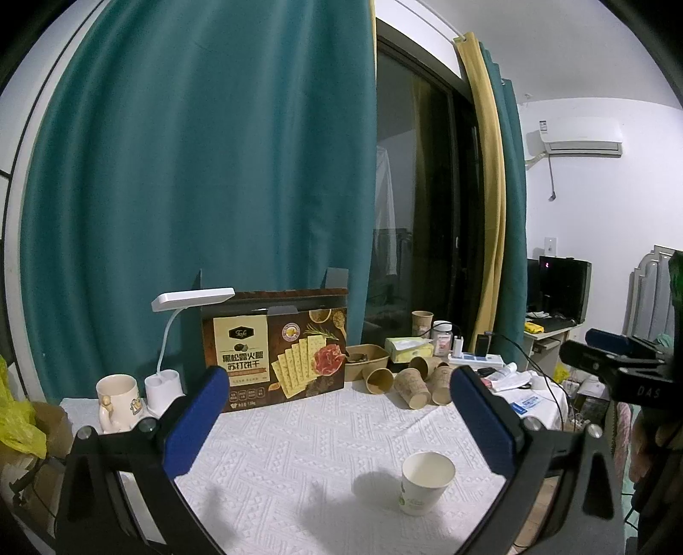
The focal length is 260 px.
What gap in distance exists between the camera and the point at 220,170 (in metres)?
0.508

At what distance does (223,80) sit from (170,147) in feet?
0.714

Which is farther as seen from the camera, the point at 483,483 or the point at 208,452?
the point at 208,452

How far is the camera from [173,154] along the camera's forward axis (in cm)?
43.5

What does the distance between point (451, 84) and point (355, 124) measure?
1149mm

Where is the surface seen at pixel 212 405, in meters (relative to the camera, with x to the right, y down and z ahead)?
(-0.049, 0.045, 0.087)

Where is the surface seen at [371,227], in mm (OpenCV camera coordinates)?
(90, -173, 706)

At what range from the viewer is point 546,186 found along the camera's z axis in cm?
165.2

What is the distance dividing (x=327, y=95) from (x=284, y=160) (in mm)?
239

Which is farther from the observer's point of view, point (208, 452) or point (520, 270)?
point (520, 270)

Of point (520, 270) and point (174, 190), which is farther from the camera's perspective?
point (520, 270)

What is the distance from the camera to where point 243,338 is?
50.3 cm

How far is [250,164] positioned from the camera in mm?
545

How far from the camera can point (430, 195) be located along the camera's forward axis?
1400 mm

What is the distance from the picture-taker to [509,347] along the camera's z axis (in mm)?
1106

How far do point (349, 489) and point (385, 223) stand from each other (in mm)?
1449

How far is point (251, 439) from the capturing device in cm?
42.2

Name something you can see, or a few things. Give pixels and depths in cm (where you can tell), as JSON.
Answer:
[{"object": "white paper cup", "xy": [426, 482]}, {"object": "white tablecloth", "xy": [306, 448], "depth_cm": 41.8}]
